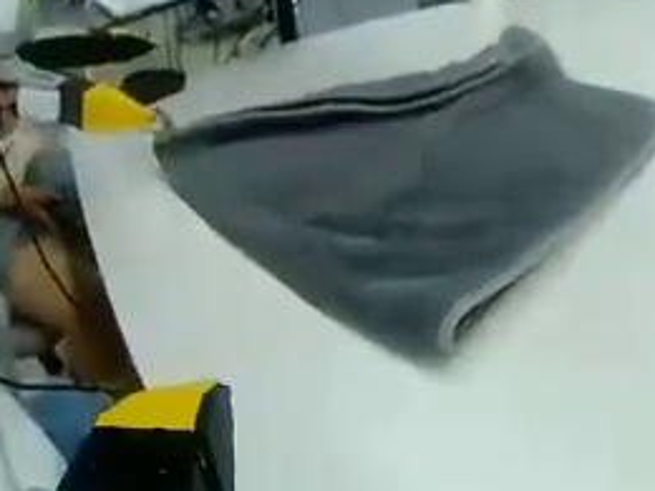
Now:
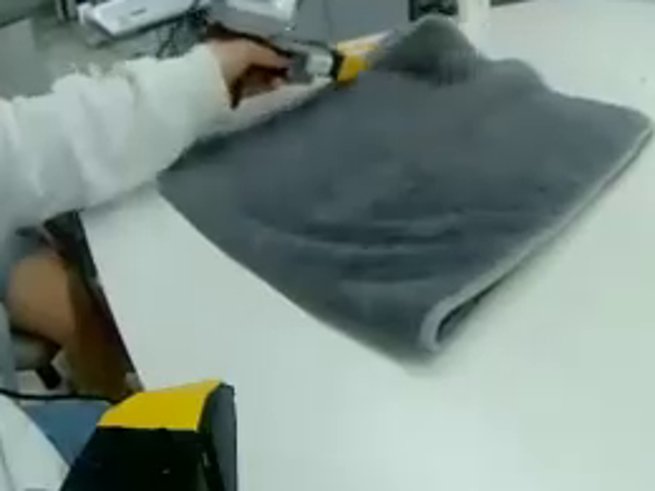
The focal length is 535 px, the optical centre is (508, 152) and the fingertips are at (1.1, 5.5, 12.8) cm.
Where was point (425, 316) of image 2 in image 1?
[442, 315]
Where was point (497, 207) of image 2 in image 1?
[515, 201]
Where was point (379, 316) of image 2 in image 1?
[393, 313]
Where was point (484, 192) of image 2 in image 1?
[502, 186]
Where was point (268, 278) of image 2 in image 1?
[277, 272]
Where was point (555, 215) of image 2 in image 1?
[574, 210]
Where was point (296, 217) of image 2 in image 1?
[307, 209]
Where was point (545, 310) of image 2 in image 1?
[565, 310]
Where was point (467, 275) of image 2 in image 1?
[485, 272]
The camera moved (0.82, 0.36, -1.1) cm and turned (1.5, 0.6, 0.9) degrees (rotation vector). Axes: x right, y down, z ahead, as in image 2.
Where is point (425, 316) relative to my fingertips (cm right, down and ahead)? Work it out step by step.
Match in image 1: (442, 315)
Lens distortion: too large to triangulate
Estimated depth ≈ 25.2 cm
Right of the camera ≈ -4.1 cm
Down from the camera ≈ 8.1 cm
Offset = (right, down, depth) - fingertips = (-4.1, 8.1, 25.2) - (1.1, 5.5, 12.8) = (-5.2, 2.6, 12.4) cm
Between the fingers? no
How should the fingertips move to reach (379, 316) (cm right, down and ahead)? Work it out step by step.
Match in image 1: (393, 313)
Lens distortion: small
Corrected for the turn = (393, 313) rotated by (-1.5, -0.6, -0.9) degrees = (389, 331)
Disparity in y = 331 - 316 = 15 px
Pixels from centre = 331 - 152 = 179 px
Depth = (focal length · move down - pixels from centre · move ahead) / disparity = (535 · 0.36 - 179 · (-1.1)) / 15 = (192.6 - (-196.9)) / 15 = 389.5 / 15 = 26.0 cm
Right of the camera ≈ -6.6 cm
Down from the camera ≈ 8.4 cm
Offset = (right, down, depth) - fingertips = (-6.6, 8.4, 26.0) - (1.1, 5.5, 12.8) = (-7.7, 2.9, 13.2) cm
Between the fingers? no
